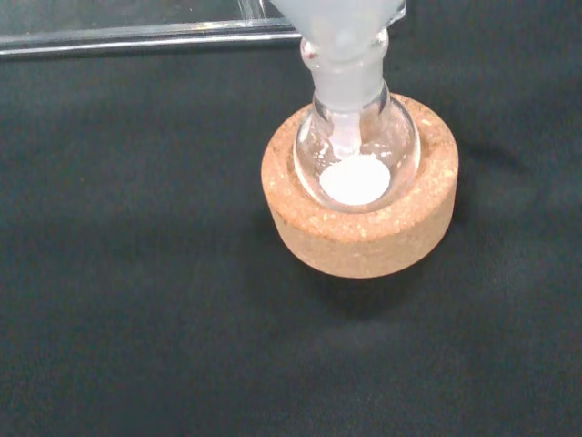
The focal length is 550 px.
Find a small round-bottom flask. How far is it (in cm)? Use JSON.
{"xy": [356, 150], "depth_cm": 20.0}
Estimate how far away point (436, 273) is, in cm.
21.6
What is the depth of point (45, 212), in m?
0.27
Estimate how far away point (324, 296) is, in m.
0.22
